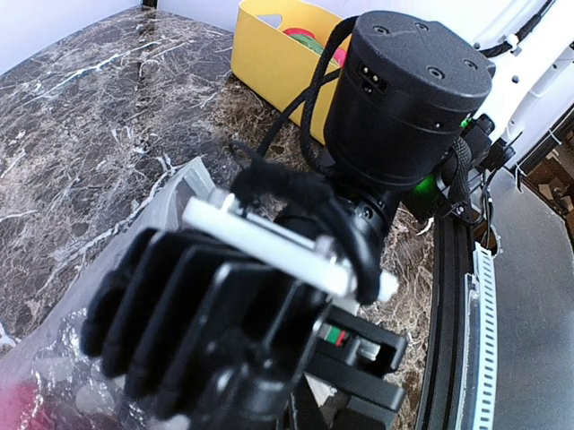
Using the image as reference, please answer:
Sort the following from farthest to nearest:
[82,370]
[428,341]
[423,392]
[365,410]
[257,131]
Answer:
[257,131] → [428,341] → [423,392] → [82,370] → [365,410]

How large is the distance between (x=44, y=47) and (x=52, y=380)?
21.92 inches

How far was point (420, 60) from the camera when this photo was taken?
0.09 m

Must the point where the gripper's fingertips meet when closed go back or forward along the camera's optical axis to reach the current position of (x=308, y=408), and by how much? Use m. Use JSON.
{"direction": "back", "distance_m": 0.025}

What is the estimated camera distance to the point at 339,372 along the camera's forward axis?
9.7 cm

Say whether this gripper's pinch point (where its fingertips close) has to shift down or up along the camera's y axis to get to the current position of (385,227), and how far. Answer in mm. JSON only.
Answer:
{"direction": "up", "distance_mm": 49}

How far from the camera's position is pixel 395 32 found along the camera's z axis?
0.10 metres

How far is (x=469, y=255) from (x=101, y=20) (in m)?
0.79

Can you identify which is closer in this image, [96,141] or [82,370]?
[82,370]

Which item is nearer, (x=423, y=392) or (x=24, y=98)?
(x=423, y=392)

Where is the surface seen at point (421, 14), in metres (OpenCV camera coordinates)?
(0.278, -0.395, 0.468)

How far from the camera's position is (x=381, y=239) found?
15.3 cm

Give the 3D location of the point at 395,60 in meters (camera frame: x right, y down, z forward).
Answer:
(0.037, -0.049, 0.084)

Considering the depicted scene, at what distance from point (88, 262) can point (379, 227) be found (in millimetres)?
235

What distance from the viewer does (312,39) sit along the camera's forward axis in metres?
0.38

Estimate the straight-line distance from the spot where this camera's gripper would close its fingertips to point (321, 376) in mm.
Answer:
13

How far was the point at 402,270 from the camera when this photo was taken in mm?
332

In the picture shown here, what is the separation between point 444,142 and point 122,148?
0.32 metres

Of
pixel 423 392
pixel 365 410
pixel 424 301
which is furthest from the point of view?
pixel 424 301

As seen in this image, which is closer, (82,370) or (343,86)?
(343,86)

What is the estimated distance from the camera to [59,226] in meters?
0.24

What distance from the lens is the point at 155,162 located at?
1.027 feet

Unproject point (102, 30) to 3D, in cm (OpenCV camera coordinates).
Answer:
(-33.7, -35.5, 44.5)

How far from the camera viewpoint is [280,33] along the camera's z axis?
13.00 inches

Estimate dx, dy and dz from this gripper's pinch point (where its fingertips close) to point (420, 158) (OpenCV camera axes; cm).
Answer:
(5.2, -7.6, 1.6)

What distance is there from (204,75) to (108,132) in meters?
0.19
